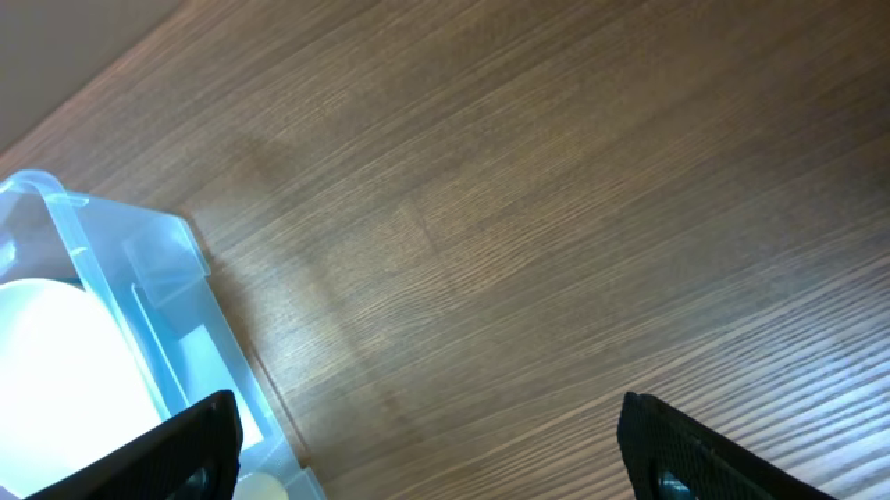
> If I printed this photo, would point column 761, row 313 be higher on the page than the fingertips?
yes
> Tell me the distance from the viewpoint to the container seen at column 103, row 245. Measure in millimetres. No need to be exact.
320 millimeters
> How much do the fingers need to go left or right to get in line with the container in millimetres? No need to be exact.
left by 243 millimeters
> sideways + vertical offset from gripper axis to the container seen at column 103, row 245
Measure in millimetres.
left by 243 millimeters, down by 59 millimeters
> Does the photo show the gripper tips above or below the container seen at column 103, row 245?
below
